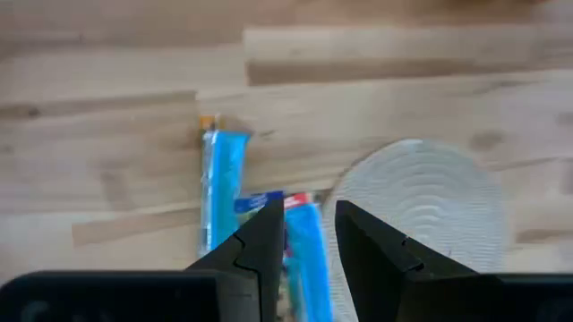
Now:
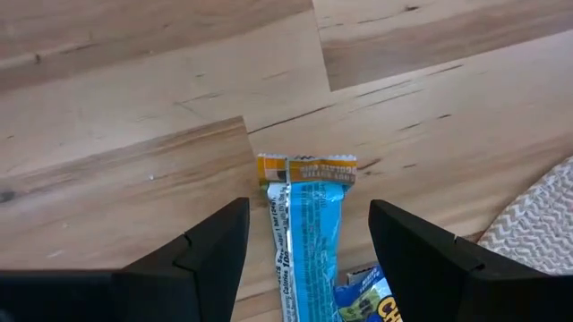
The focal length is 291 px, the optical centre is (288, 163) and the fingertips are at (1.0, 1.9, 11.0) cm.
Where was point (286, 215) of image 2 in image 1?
[210, 146]
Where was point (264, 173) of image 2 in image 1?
[202, 125]
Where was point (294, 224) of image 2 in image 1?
[215, 153]
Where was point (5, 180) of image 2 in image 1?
[35, 103]
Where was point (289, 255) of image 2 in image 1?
[210, 171]
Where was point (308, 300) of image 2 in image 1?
[218, 199]
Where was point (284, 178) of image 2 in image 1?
[213, 128]
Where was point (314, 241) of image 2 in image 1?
[225, 165]
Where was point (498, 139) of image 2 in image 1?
[342, 132]
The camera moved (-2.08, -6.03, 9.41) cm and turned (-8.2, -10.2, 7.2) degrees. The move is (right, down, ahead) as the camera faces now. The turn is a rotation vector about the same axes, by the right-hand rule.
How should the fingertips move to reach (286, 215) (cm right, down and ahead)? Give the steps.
Same point in image 1: (210, 146)
Lens distortion: small
Corrected for the turn = (210, 146) rotated by (8.2, 10.2, -7.2) degrees = (259, 111)
Shift in y = 111 − 215 = -104 px
Pixels from centre = 111 − 163 = -52 px
Depth = (focal length × move down − pixels from centre × move ahead) / shift = (291 × (-6.03) − (-52) × 9.41) / (-104) = (-1754.73 − (-489.32)) / (-104) = -1265.41 / (-104) = 12.2 cm
Right of the camera = (x − centre x) × depth / focal length = (286 − 288) × 12.2 / 291 = -0.1 cm
Down from the camera = (y − centre y) × depth / focal length = (215 − 163) × 12.2 / 291 = 2.2 cm
From the fingertips = (right, down, depth) − fingertips = (-0.1, 2.2, 12.2) − (1.0, 1.9, 11.0) = (-1.1, 0.3, 1.2) cm
Would the fingertips close on that exact spot? maybe
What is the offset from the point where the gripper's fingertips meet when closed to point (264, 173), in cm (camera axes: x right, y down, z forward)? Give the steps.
Same point in image 1: (202, 125)
Lens distortion: small
Corrected for the turn = (202, 125) rotated by (8.2, 10.2, -7.2) degrees = (248, 92)
Shift in y = 92 − 173 = -81 px
Pixels from centre = 92 − 163 = -71 px
Depth = (focal length × move down − pixels from centre × move ahead) / shift = (291 × (-6.03) − (-71) × 9.41) / (-81) = (-1754.73 − (-668.11)) / (-81) = -1086.62 / (-81) = 13.4 cm
Right of the camera = (x − centre x) × depth / focal length = (264 − 288) × 13.4 / 291 = -1.1 cm
Down from the camera = (y − centre y) × depth / focal length = (173 − 163) × 13.4 / 291 = 0.5 cm
From the fingertips = (right, down, depth) − fingertips = (-1.1, 0.5, 13.4) − (1.0, 1.9, 11.0) = (-2.1, -1.4, 2.4) cm
Would the fingertips close on that exact spot? no
